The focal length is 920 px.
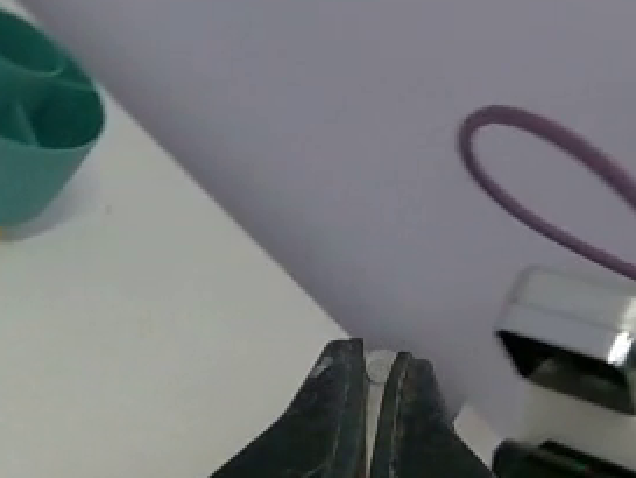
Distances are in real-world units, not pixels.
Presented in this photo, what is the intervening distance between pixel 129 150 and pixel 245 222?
0.438 feet

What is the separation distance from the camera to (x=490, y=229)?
801 millimetres

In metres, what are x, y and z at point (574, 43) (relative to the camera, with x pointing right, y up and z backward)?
(0.208, 0.159, -0.729)

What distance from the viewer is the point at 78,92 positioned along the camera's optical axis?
0.660m

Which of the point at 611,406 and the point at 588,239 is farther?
the point at 588,239

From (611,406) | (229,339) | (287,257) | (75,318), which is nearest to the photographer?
(611,406)

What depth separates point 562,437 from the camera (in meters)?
0.281

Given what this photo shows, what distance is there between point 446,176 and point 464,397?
0.214 meters

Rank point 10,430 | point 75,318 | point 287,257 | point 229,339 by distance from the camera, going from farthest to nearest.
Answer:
point 287,257
point 229,339
point 75,318
point 10,430

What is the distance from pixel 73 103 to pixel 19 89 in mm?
63

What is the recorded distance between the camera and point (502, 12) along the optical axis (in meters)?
0.746

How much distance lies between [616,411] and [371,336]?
611 millimetres

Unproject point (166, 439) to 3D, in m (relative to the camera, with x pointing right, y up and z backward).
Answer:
(-0.098, -0.132, -0.613)

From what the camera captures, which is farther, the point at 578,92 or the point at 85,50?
the point at 85,50

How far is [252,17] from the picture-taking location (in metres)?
0.836

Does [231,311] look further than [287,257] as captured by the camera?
No

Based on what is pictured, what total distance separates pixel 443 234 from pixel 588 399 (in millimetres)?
551

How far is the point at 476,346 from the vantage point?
83.7 cm

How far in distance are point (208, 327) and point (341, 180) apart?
0.667 ft

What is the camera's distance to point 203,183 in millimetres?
901

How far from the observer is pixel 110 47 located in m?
0.902

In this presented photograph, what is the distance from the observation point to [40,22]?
92.6 centimetres

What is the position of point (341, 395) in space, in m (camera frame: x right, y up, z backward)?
(0.003, -0.020, -0.119)
